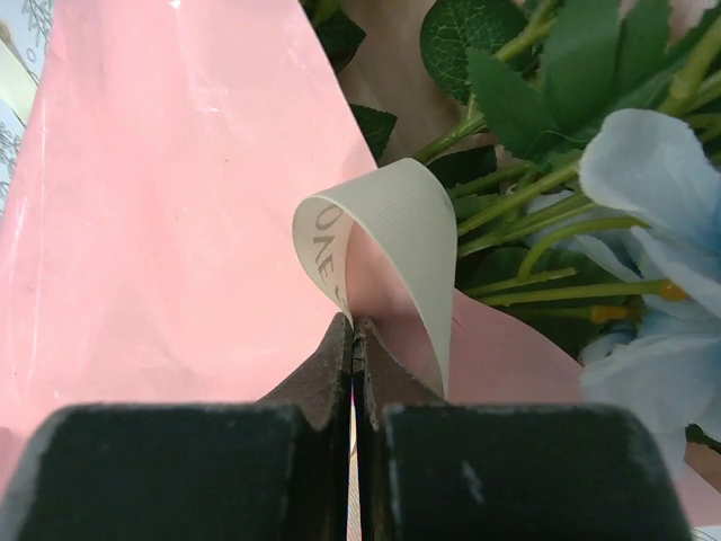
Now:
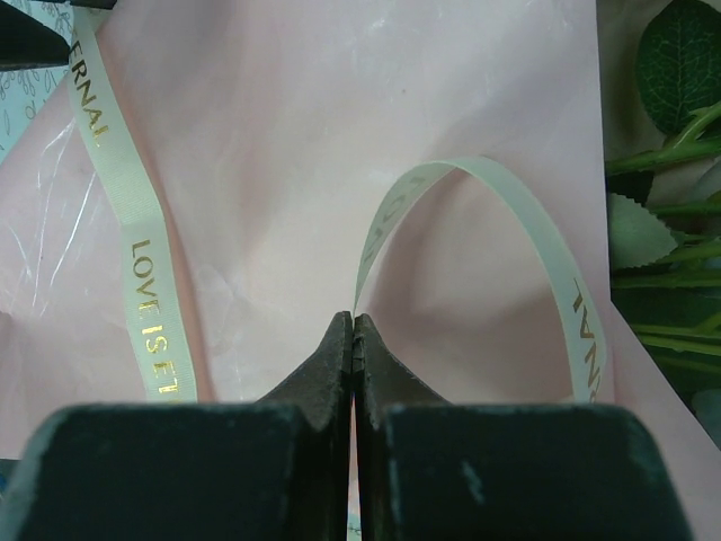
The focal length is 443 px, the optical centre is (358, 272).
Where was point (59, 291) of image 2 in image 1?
[35, 397]
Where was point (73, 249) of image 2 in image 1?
[40, 357]
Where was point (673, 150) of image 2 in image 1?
[466, 123]
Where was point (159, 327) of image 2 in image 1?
hidden
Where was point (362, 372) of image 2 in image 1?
on the gripper
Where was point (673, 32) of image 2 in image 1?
[447, 16]
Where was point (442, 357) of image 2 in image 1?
hidden
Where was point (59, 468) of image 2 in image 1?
on the gripper
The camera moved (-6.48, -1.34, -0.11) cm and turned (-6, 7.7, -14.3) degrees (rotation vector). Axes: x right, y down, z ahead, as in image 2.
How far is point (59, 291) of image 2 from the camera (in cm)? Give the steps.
Same point in image 1: (35, 397)
Lens distortion: small
Corrected for the turn = (35, 397) rotated by (6, -7.7, 14.3) degrees = (-78, 261)
Disparity in x = -78 - 59 = -137 px
Pixels from centre = -78 - 358 = -436 px
Depth = (focal length * move right - pixels from centre * move ahead) / disparity = (443 * (-6.48) - (-436) * (-0.11)) / (-137) = (-2870.64 - 47.96) / (-137) = -2918.6 / (-137) = 21.3 cm
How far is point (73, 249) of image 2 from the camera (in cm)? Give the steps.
Same point in image 1: (40, 357)
Lens distortion: small
Corrected for the turn = (40, 357) rotated by (6, -7.7, 14.3) degrees = (-65, 220)
Disparity in x = -65 - 73 = -138 px
Pixels from centre = -65 - 358 = -423 px
Depth = (focal length * move right - pixels from centre * move ahead) / disparity = (443 * (-6.48) - (-423) * (-0.11)) / (-138) = (-2870.64 - 46.53) / (-138) = -2917.17 / (-138) = 21.1 cm
